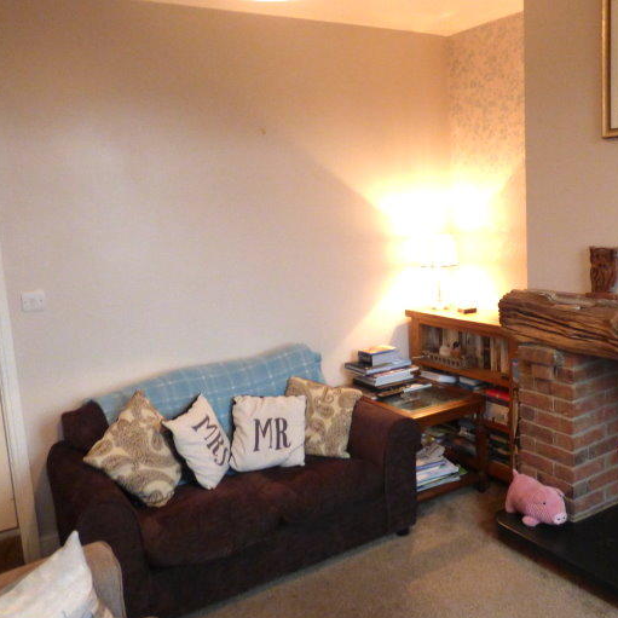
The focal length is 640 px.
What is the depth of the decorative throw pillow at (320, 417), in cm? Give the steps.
Edges: (323, 383), (324, 457)
Real size ≈ 35.4 cm
Size in the image = √((324 - 323)² + (457 - 383)²) = 74 px
Depth = focal length · real size / size in the image = 640 · 35.4 / 74 = 306.2 cm
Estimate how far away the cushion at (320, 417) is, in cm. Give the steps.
Edges: (324, 383), (324, 457)
Real size ≈ 35.5 cm
Size in the image = 457 - 383 = 74 px
Depth = focal length · real size / size in the image = 640 · 35.5 / 74 = 307.0 cm
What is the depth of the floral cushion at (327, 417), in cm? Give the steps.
Edges: (287, 381), (362, 396)
Real size ≈ 36.5 cm
Size in the image = √((362 - 287)² + (396 - 381)²) = 76 px
Depth = focal length · real size / size in the image = 640 · 36.5 / 76 = 307.4 cm
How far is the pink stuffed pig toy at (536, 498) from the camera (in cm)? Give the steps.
Edges: (505, 500), (565, 500)
Real size ≈ 27.5 cm
Size in the image = 565 - 505 = 60 px
Depth = focal length · real size / size in the image = 640 · 27.5 / 60 = 293.3 cm
